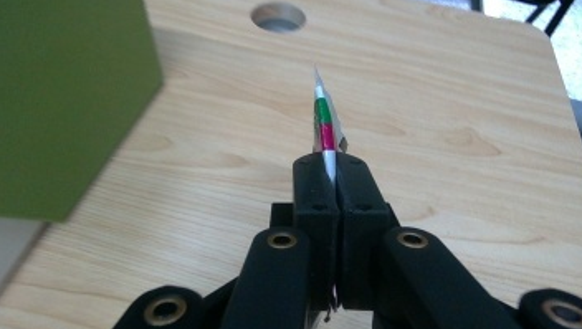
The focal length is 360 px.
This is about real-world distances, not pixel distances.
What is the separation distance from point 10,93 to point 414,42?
29.2cm

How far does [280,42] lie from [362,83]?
7.9 cm

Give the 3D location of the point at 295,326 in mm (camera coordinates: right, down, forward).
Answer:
(1, 24, 52)

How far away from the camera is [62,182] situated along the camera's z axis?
18.0 cm

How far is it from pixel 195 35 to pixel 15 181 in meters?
0.189

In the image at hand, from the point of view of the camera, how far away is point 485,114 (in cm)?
26.8

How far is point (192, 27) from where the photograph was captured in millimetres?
305

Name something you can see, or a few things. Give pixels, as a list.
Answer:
- packet (324, 121)

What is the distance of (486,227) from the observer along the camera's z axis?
0.210 metres

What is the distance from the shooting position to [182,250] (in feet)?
0.613

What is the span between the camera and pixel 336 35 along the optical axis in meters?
0.313

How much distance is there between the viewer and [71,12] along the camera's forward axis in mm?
161

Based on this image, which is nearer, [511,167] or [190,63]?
[511,167]

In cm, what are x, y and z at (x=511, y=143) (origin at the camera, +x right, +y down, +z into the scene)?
(15.6, -1.5, 25.3)

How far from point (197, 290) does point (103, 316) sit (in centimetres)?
4.3

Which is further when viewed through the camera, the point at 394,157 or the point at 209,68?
the point at 209,68

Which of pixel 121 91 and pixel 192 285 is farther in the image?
pixel 121 91

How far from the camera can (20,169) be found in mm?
153
